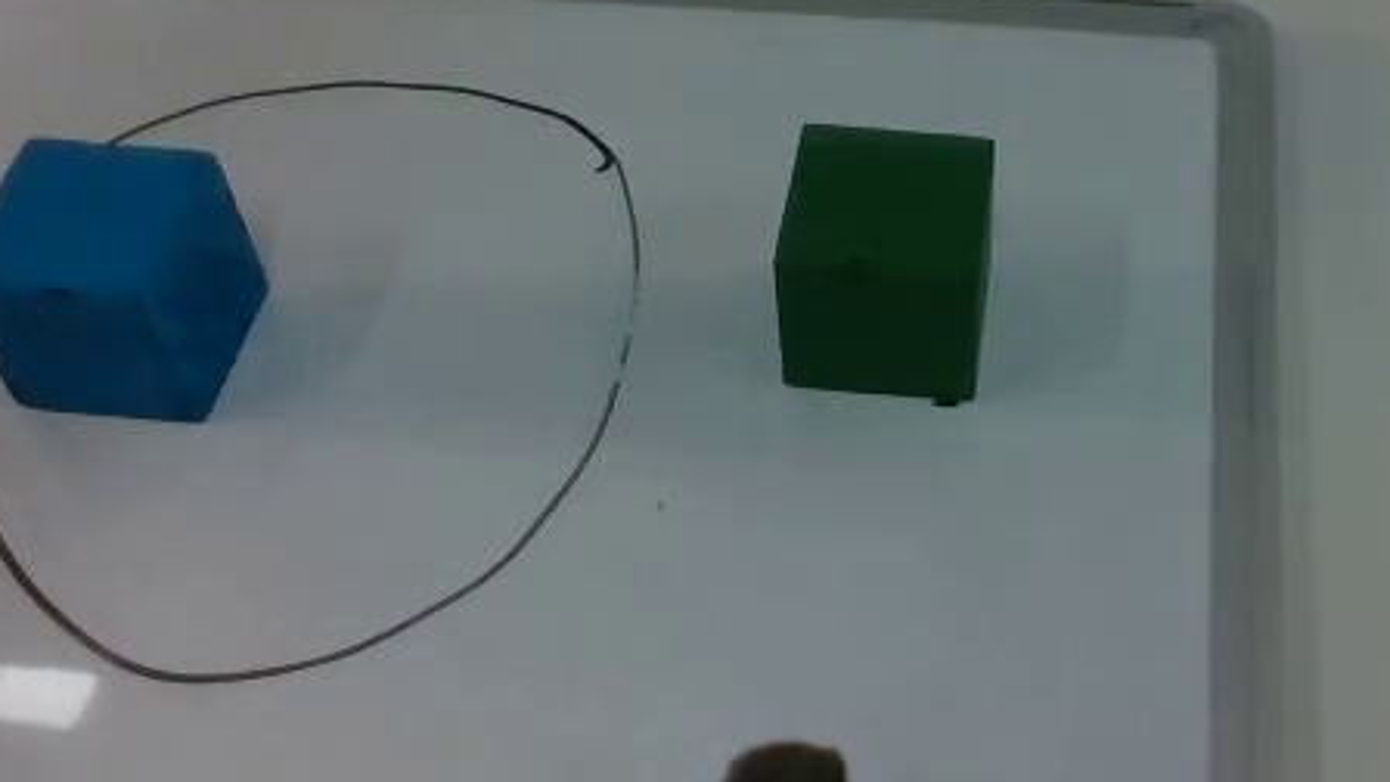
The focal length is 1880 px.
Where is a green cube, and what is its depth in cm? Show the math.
Position in the image: (885, 234)
Edges: (872, 393), (893, 130)
Span in pixels = √((893 - 872)² + (393 - 130)²) = 264 px
Actual span ≈ 6.7 cm
Depth = focal length × actual span / span in pixels = 1880 × 6.7 / 264 = 47.7 cm
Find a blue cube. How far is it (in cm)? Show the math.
Position in the image: (107, 280)
Edges: (96, 414), (117, 148)
Span in pixels = √((117 - 96)² + (414 - 148)²) = 267 px
Actual span ≈ 6.7 cm
Depth = focal length × actual span / span in pixels = 1880 × 6.7 / 267 = 47.2 cm
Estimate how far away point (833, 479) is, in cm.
46.9
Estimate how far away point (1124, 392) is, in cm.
48.8
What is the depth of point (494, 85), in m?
0.57
